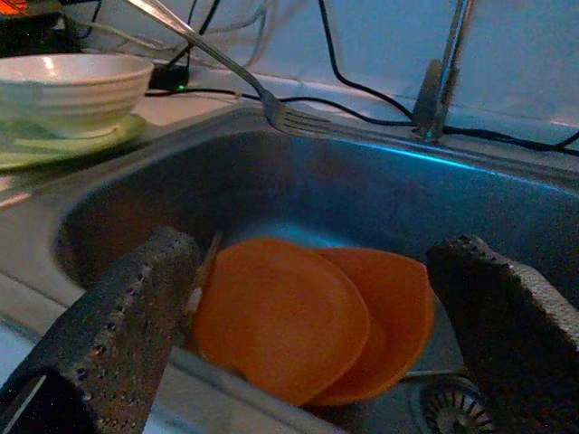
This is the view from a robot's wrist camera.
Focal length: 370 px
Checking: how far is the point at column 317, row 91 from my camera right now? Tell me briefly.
I'd estimate 53.3 cm.
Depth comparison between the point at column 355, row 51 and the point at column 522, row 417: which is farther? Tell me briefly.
The point at column 355, row 51 is the more distant one.
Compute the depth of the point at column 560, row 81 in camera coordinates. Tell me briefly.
41.1 cm or so.
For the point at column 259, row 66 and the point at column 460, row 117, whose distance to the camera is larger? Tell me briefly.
The point at column 259, row 66 lies farther out.
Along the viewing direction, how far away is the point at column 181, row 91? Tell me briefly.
Maybe 58.0 cm.
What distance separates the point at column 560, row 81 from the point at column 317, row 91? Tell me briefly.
Around 29.7 cm, point to point.
